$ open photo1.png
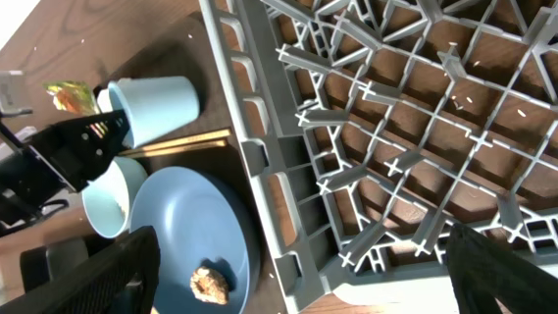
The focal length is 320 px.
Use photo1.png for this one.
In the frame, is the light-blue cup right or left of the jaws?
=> left
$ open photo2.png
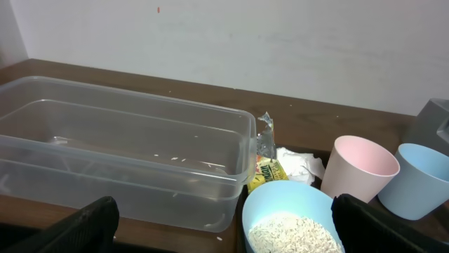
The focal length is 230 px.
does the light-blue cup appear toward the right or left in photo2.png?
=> right
